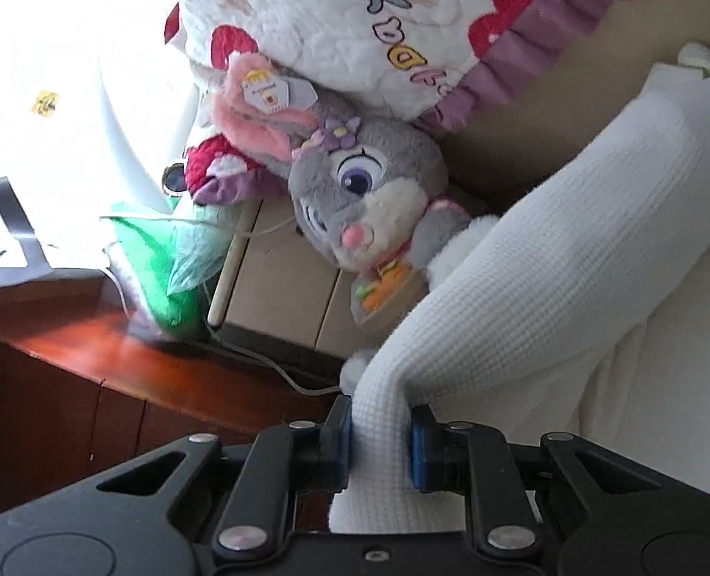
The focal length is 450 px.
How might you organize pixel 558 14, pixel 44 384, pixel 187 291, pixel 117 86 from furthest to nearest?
pixel 117 86 → pixel 187 291 → pixel 44 384 → pixel 558 14

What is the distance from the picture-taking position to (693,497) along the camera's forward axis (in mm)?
54

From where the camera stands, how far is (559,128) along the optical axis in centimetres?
41.9

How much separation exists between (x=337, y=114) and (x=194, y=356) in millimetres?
409

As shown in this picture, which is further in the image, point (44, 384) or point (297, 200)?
point (297, 200)

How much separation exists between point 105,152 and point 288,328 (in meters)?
0.565

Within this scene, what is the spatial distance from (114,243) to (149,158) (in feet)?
0.953

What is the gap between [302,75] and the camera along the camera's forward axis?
505 millimetres

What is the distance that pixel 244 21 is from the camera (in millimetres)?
463

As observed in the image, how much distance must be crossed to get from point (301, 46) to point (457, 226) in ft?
0.858

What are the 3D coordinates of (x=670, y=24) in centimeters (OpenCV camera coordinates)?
(21.3, -18.5, 21.8)

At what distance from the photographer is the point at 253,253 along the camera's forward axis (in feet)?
2.262

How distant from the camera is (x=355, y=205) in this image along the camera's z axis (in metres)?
0.533

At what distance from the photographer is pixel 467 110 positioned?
44.4 centimetres

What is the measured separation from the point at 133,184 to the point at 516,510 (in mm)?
952

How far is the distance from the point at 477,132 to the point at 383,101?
114 mm

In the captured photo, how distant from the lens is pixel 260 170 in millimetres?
642

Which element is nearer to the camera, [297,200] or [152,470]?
[152,470]

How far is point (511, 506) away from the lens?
0.062 meters

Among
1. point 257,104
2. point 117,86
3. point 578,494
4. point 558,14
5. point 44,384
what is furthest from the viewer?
point 117,86

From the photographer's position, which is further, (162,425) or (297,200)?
(297,200)

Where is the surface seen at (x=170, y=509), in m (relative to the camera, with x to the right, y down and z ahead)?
(-0.029, 0.034, 0.061)

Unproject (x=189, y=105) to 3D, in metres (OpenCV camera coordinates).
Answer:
(-0.341, -0.375, 0.842)
